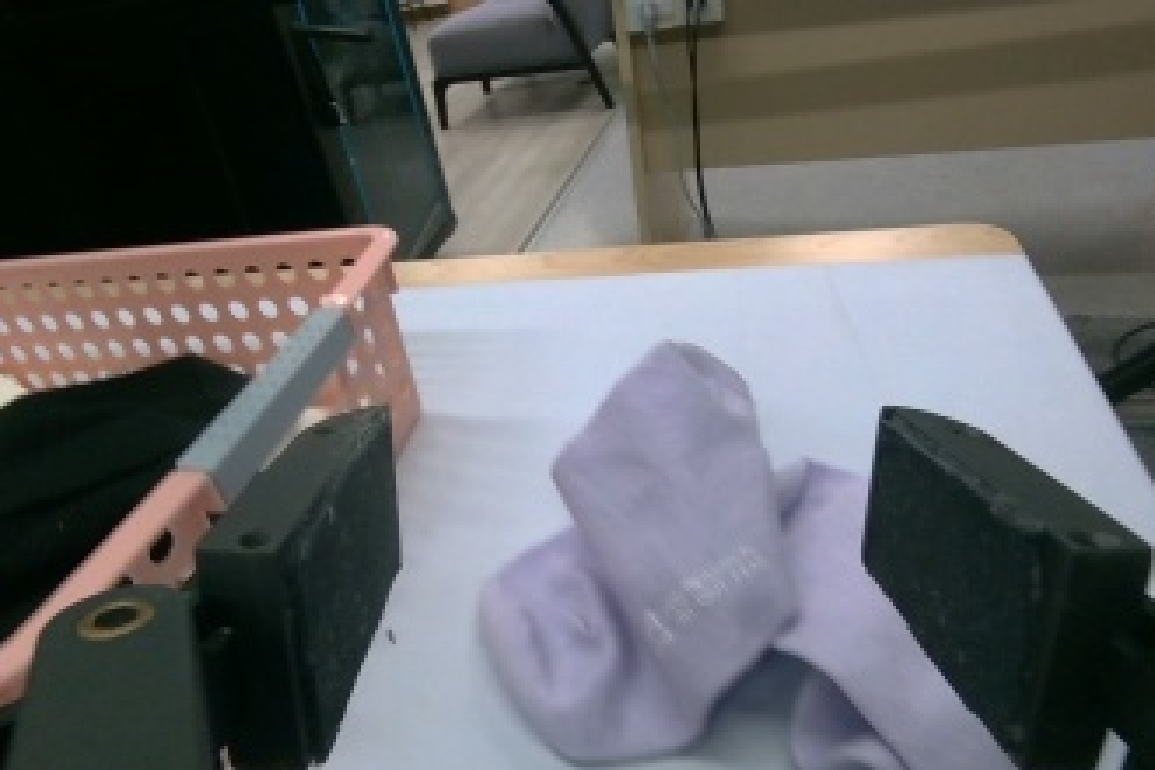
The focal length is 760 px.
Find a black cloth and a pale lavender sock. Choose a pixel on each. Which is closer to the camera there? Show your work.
Black cloth: pixel (36, 488), depth ~ 26.9 cm
Pale lavender sock: pixel (638, 610), depth ~ 19.7 cm
Compare the depths: 19.7 < 26.9
Answer: pale lavender sock
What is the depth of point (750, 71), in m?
1.294
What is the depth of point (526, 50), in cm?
295.7
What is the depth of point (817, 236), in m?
0.447
